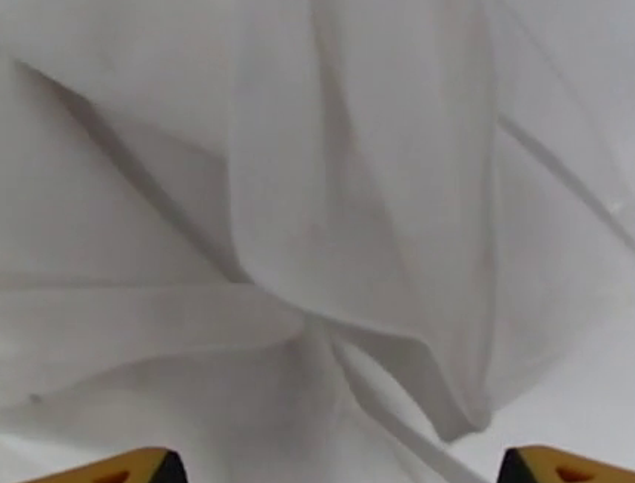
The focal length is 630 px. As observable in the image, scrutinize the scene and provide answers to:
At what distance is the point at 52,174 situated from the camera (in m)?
0.13

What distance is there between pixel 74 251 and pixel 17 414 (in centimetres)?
4.3

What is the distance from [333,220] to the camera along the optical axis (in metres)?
0.14

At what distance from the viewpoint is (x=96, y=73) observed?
0.12 m

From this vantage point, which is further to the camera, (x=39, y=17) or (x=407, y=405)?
(x=407, y=405)

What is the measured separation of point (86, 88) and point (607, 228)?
13.4 centimetres

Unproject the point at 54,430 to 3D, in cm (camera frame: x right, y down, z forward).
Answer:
(-6.2, 4.5, 13.2)

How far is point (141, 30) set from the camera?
0.13 metres

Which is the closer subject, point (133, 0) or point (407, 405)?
point (133, 0)

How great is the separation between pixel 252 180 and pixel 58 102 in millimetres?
46

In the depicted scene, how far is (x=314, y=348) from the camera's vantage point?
0.14 m

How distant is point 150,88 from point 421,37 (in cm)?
6.3

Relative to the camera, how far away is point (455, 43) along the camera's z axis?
0.14m

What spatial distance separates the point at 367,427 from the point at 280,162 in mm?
66

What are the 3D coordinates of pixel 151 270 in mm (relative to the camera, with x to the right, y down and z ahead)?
(-36, 7, 133)

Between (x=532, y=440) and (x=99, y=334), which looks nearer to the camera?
(x=99, y=334)

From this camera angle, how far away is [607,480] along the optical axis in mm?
75

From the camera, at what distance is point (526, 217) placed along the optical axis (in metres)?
0.15

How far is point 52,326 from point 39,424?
2.5cm

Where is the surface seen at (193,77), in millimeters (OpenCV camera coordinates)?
(-27, -35, 130)

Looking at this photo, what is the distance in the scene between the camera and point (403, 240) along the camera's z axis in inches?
5.61
